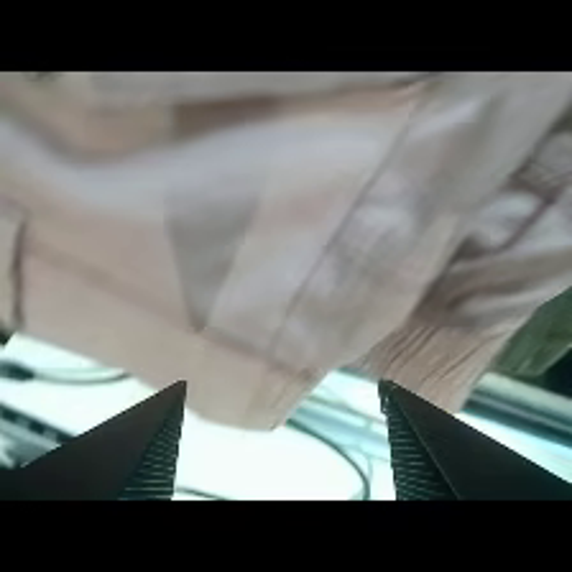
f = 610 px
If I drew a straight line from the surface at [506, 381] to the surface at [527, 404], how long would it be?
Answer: approximately 1.8 centimetres
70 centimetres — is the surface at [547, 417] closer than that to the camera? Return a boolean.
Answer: true
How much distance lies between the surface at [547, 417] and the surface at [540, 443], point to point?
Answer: approximately 1.9 centimetres
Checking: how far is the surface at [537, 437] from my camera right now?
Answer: approximately 33.9 centimetres
